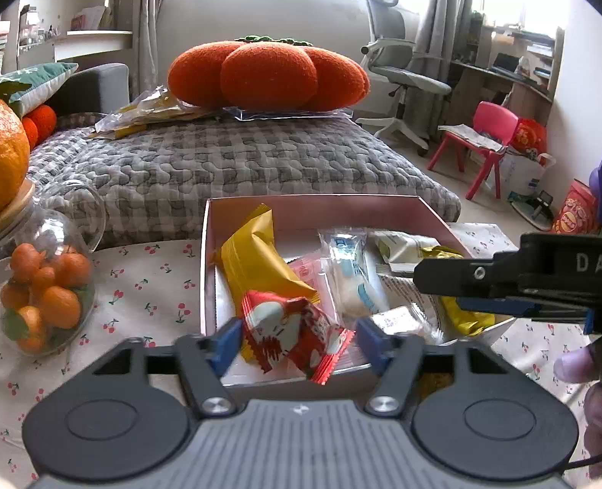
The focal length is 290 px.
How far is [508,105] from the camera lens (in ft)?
3.869

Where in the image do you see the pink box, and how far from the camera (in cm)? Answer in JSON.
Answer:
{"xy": [205, 264], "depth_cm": 20.5}

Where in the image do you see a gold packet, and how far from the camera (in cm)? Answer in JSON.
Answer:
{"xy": [256, 260], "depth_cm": 20.1}

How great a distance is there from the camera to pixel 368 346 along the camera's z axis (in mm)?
101

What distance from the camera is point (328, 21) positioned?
1.555 metres

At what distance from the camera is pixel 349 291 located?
8.83 inches

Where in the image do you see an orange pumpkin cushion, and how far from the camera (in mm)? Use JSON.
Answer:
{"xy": [268, 79], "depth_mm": 341}

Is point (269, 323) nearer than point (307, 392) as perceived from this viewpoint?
Yes

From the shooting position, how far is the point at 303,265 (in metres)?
0.232

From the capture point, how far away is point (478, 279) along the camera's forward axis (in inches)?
3.65

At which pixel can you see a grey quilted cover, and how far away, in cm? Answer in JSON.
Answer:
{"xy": [233, 165], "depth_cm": 30.8}

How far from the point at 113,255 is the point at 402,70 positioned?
5.712 feet

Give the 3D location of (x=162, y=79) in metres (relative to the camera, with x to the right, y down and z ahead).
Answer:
(-0.952, -1.150, 1.554)

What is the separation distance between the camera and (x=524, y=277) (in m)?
0.069

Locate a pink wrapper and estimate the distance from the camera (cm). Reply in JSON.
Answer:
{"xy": [308, 271], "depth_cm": 22.5}

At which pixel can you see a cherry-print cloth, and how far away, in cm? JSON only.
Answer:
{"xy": [149, 287], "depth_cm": 23.5}

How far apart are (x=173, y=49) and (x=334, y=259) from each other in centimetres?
201.4

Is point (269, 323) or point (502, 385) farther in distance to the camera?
point (269, 323)

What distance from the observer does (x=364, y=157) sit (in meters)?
0.354

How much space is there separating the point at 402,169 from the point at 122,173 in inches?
13.98

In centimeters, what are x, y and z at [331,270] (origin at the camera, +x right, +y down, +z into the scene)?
(2.6, 2.2, 23.9)

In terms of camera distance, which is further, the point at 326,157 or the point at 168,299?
the point at 326,157

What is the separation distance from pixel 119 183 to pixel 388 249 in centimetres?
29.7
